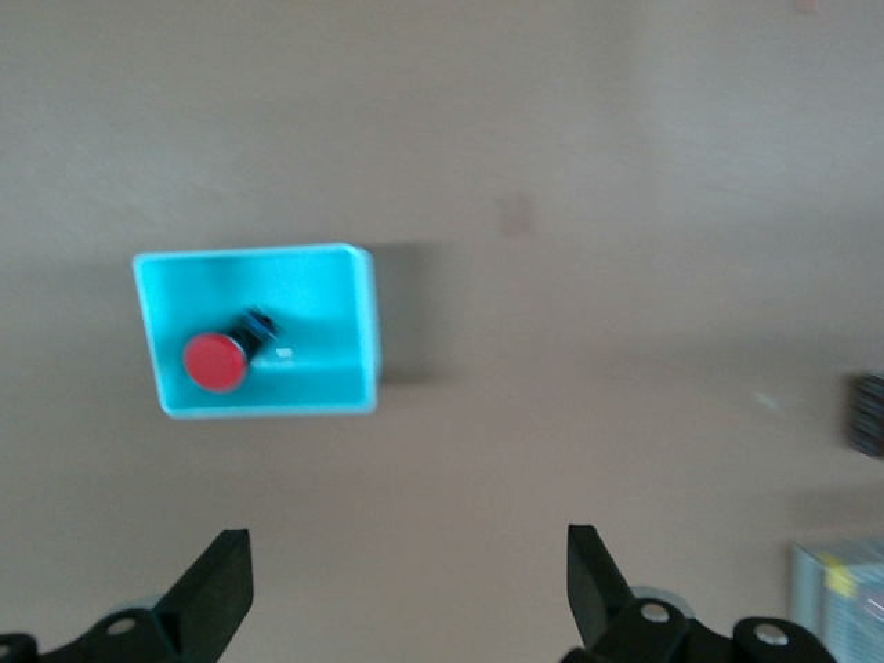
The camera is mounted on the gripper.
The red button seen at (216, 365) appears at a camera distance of 13.5 in.
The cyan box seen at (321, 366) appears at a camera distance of 16.5 in.
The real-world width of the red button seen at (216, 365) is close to 1.6 in.
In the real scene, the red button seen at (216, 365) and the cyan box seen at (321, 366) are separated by 3.6 in, point to point.
